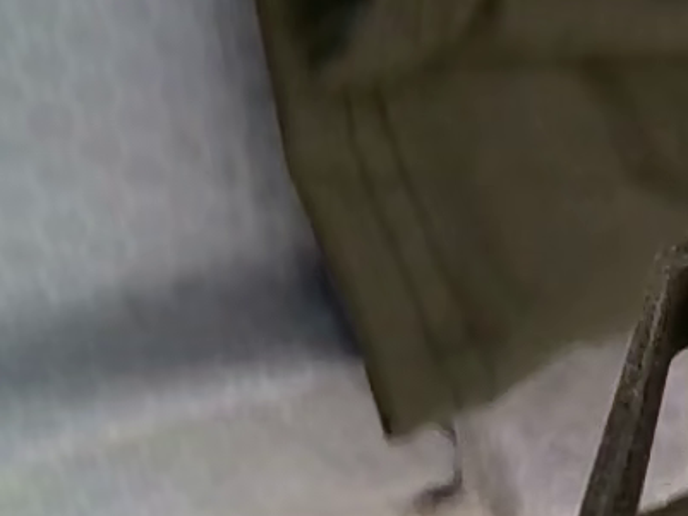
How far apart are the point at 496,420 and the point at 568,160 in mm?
48

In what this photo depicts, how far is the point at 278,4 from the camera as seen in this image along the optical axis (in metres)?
0.173

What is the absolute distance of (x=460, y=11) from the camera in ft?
0.579

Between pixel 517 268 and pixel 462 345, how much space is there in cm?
1.7

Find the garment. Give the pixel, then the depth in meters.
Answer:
(440,179), 0.188 meters

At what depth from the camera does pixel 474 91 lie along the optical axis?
0.190 m

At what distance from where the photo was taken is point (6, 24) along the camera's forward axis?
0.187 metres

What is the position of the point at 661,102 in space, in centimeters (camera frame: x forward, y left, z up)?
(20.8, -6.0, 3.0)

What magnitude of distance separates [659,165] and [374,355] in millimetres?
66

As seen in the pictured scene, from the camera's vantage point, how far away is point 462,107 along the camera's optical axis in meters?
0.189

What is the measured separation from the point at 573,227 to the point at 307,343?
52mm

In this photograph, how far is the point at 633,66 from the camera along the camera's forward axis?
0.204 m

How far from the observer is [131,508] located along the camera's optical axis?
219 millimetres

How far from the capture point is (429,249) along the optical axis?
0.610 feet

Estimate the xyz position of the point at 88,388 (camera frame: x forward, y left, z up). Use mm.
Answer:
(203, 41, -22)
